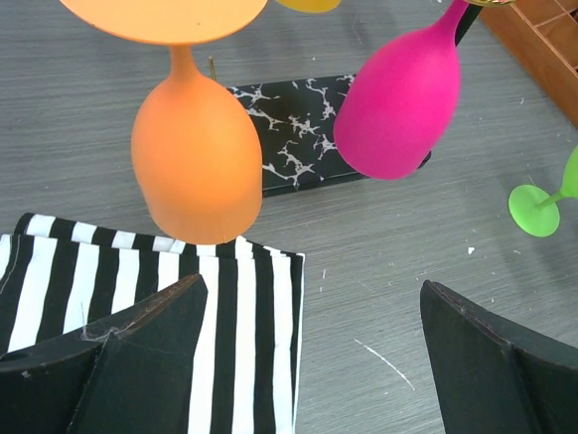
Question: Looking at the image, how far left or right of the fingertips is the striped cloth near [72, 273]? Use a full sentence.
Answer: The horizontal offset in the image from the tool tip to the striped cloth is 226 mm left.

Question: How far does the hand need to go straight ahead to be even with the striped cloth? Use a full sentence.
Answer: The forward offset of the striped cloth from the gripper's fingertips along the gripper's axis is 119 mm.

